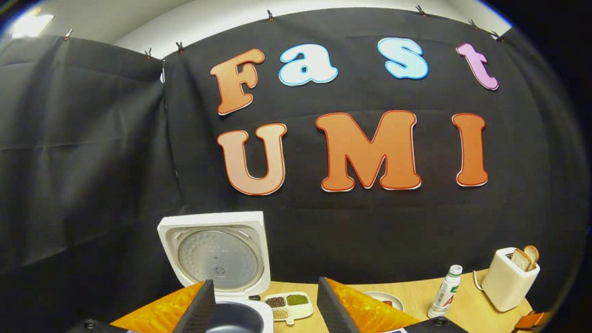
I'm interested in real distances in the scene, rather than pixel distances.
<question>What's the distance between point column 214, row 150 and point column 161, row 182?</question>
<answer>30.8 cm.</answer>
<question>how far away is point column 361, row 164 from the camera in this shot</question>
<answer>74.7 cm.</answer>
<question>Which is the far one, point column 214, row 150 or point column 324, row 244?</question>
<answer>Point column 214, row 150.</answer>
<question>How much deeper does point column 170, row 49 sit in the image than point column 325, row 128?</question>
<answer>22.1 cm.</answer>
